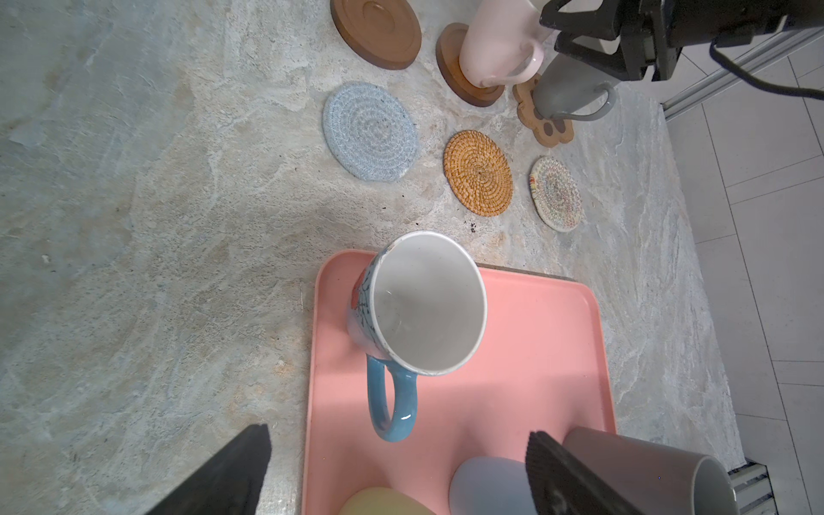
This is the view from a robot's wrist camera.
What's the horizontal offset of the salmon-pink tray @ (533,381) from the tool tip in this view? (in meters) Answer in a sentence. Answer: The sideways correction needed to align the end effector with the salmon-pink tray @ (533,381) is 0.161 m right.
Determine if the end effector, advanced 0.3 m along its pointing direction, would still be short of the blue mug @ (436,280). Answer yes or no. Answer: no
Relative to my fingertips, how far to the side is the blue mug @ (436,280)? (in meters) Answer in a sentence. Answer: The TCP must translate sideways to align with the blue mug @ (436,280), by 0.031 m right.
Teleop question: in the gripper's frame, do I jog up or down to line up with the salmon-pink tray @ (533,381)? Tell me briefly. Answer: It's down in the gripper's frame.
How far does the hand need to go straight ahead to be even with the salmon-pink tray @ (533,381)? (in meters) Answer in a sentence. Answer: The along-axis distance from the fingertips to the salmon-pink tray @ (533,381) works out to 0.186 m.
